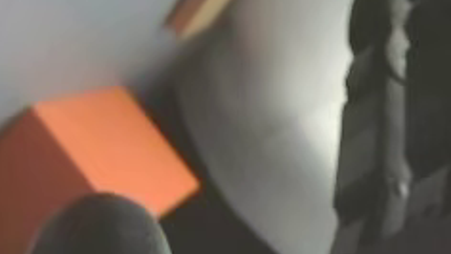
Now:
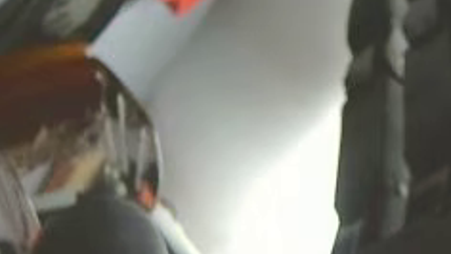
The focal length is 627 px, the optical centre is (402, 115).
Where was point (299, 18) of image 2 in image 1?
out of view
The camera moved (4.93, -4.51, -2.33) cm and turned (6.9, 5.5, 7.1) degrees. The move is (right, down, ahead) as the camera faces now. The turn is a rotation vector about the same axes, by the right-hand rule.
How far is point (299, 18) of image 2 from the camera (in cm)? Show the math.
Same point in image 1: out of view, so can't triangulate
Depth ≈ 40.7 cm
